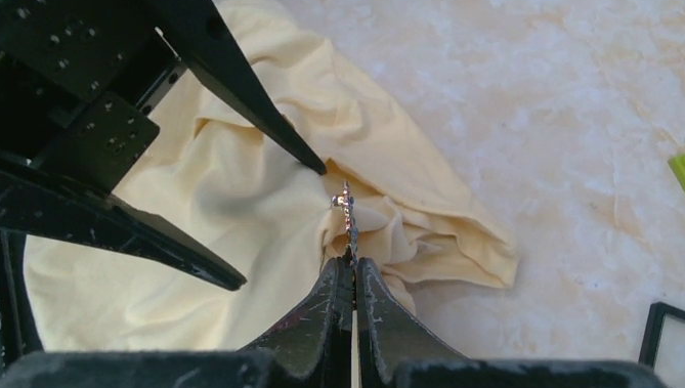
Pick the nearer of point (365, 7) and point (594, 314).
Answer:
point (594, 314)
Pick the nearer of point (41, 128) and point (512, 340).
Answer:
point (41, 128)
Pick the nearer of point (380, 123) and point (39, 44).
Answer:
point (39, 44)
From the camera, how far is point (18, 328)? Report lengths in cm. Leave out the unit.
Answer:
35.3
